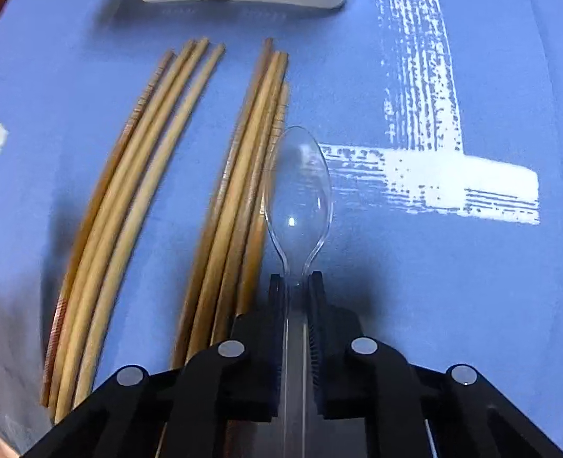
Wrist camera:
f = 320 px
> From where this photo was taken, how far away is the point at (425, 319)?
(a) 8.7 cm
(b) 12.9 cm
b
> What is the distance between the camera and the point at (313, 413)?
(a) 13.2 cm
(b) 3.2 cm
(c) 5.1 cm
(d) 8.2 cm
a
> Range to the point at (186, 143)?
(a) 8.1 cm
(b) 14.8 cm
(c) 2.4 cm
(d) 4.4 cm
b
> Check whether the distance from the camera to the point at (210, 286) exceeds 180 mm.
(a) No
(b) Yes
a
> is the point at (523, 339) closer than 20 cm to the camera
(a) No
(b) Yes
b
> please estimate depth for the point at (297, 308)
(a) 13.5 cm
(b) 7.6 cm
a
